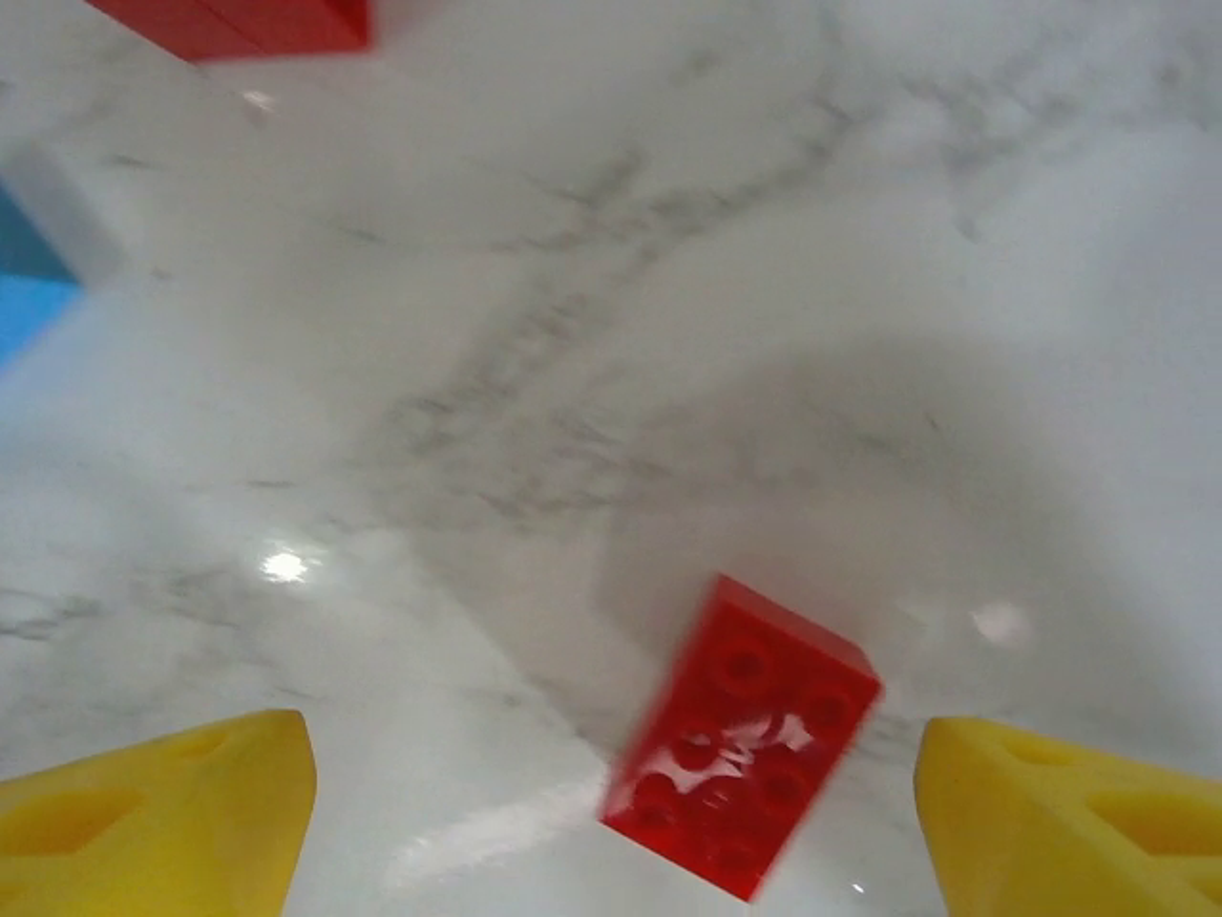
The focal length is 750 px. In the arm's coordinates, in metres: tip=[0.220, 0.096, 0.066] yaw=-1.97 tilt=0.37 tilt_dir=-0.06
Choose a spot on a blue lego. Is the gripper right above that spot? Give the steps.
Blue lego: at (41, 285)
Where the gripper would land: (653, 621)
Error right in the image ≈ -0.119 m
Error up in the image ≈ 0.066 m
Image right, in the arm's axes = (cos(yaw), sin(yaw)) = (cos(-1.97), sin(-1.97)) = (-0.389, -0.921)
Image up, in the arm's axes = (-sin(yaw), cos(yaw)) = (0.921, -0.389)
Move = error right × image right + error up × image up = -0.119 × (-0.389, -0.921) + 0.066 × (0.921, -0.389) = (0.107, 0.084) m
Target = tip + move = (0.220, 0.096) + (0.107, 0.084) = (0.327, 0.180) m
Distance to move = √(0.107² + 0.084²) = 0.136 m
Lined up (within 0.02 m)? 0.136 ≥ 0.02, so no
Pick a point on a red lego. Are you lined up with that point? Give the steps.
Red lego: at (766, 702)
Where the gripper would land: (653, 621)
Error right in the image ≈ 0.021 m
Error up in the image ≈ -0.008 m
Image right, in the arm's axes = (cos(yaw), sin(yaw)) = (cos(-1.97), sin(-1.97)) = (-0.389, -0.921)
Image up, in the arm's axes = (-sin(yaw), cos(yaw)) = (0.921, -0.389)
Move = error right × image right + error up × image up = 0.021 × (-0.389, -0.921) + (-0.008) × (0.921, -0.389) = (-0.016, -0.016) m
Target = tip + move = (0.220, 0.096) + (-0.016, -0.016) = (0.204, 0.080) m
Distance to move = √((-0.016)² + (-0.016)²) = 0.023 m
Lined up (within 0.02 m)? 0.023 ≥ 0.02, so no
